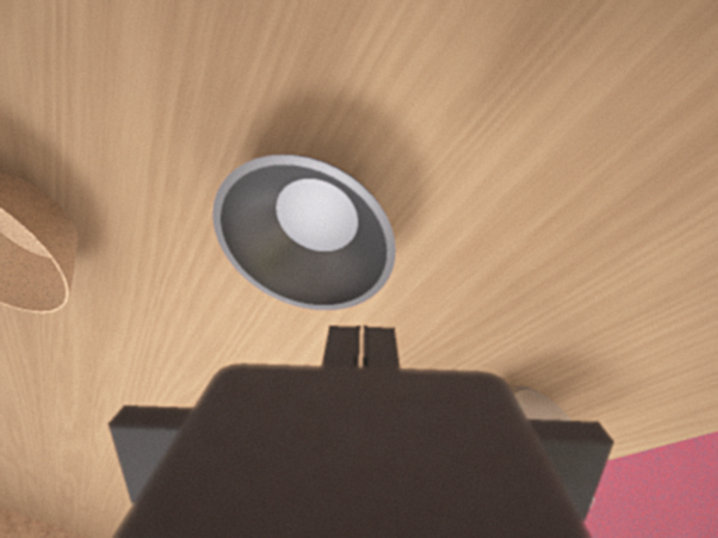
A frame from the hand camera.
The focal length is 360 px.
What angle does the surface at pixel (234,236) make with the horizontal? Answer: 61 degrees.
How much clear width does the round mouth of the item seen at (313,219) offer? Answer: 0.08 m.
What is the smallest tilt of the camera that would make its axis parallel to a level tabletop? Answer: 48 degrees.
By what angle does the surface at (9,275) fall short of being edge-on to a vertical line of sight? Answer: 31 degrees.
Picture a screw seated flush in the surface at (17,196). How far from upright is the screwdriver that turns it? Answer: 58 degrees.
